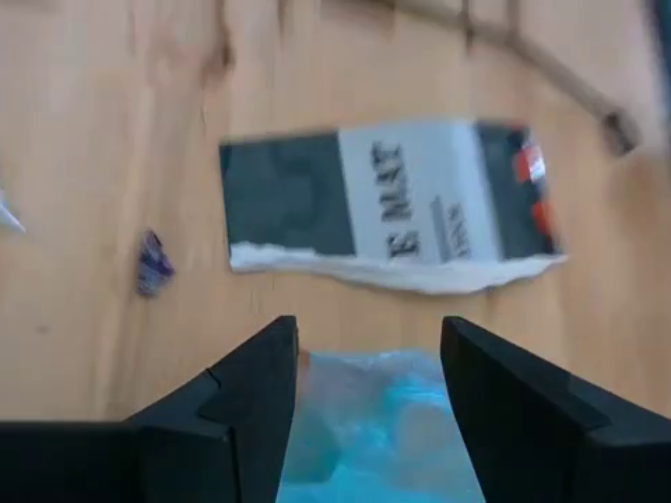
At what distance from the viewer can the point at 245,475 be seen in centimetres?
6.0

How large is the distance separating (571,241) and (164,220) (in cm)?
21.3

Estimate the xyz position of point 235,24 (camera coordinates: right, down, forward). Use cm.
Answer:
(-5.2, -11.9, 23.4)

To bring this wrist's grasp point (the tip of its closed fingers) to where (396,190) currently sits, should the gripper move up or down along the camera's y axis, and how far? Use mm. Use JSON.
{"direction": "up", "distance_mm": 51}

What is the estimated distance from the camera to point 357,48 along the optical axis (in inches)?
9.82

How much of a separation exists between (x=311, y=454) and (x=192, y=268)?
0.094 metres

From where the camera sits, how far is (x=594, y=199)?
0.266 meters

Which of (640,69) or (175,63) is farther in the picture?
(640,69)

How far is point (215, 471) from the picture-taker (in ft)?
0.157

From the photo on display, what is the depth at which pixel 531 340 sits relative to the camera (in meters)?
0.232

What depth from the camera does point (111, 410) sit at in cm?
17.3

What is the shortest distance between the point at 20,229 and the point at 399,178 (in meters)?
0.173

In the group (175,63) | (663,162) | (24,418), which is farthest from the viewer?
(663,162)

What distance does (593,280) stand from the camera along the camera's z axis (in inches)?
9.89

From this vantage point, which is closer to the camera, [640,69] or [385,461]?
[385,461]

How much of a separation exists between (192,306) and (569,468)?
0.166 metres

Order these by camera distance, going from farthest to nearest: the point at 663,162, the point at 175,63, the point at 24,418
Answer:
1. the point at 663,162
2. the point at 175,63
3. the point at 24,418

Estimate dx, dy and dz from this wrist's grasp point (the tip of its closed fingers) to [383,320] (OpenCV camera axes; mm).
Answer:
(18, 12, 104)

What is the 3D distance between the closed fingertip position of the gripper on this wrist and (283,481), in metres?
0.105

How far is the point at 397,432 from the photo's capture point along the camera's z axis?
19.7 cm

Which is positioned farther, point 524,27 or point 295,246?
point 524,27

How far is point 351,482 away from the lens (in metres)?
0.187

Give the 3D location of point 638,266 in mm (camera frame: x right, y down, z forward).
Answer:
(171, 8, 262)

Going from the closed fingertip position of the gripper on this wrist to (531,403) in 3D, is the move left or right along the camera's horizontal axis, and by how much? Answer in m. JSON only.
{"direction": "right", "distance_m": 0.023}

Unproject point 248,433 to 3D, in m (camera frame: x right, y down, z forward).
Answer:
(-0.012, 0.025, 0.060)

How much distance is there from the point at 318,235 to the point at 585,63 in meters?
0.213

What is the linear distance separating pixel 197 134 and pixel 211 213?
0.040 metres
